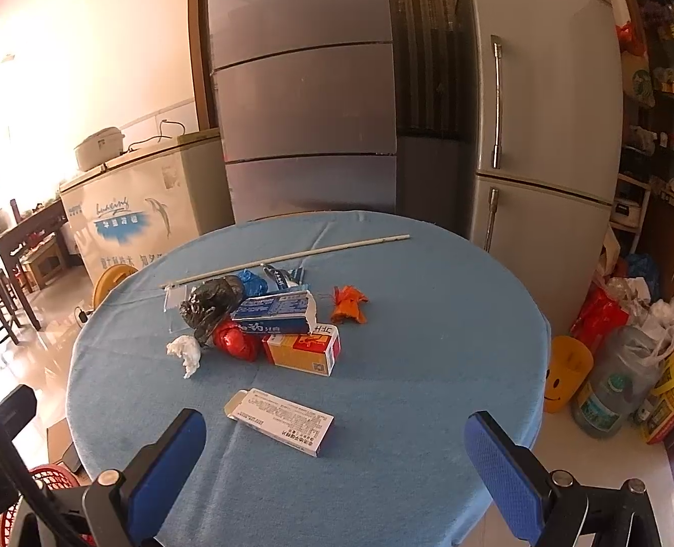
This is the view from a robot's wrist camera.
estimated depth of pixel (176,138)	101.0 cm
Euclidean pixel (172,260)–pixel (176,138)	62.2 cm
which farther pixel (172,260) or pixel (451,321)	pixel (172,260)
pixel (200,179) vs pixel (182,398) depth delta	82.5 cm
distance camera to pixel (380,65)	70.9 cm
